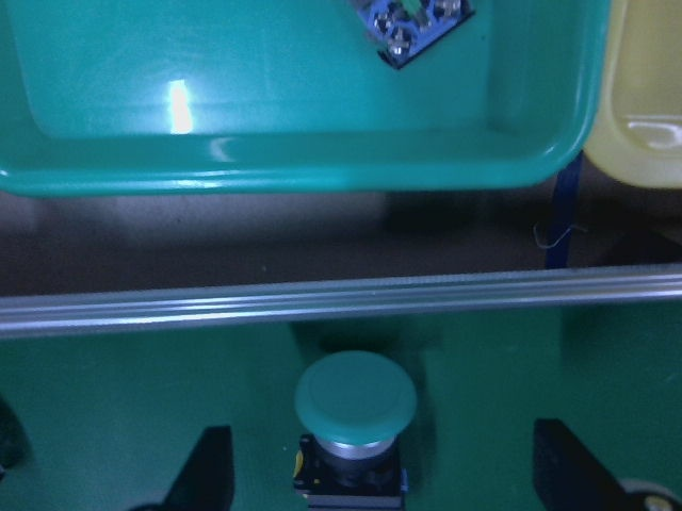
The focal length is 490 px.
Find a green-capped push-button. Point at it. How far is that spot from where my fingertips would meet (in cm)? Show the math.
Where the fingertips would meet: at (380, 437), depth ≈ 16.0 cm
Green-capped push-button: at (356, 398), depth ≈ 16.9 cm
Forward = object depth − fingertip depth = 16.9 − 16.0 = 0.9 cm
Right of the fingertips ≈ -0.8 cm
Down from the fingertips ≈ -1.0 cm
Total distance = √(forward² + right² + down²) = √(0.9² + (-0.8)² + (-1.0)²) = 1.6 cm
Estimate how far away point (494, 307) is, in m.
0.169
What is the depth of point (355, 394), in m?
0.170
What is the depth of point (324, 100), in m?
0.208
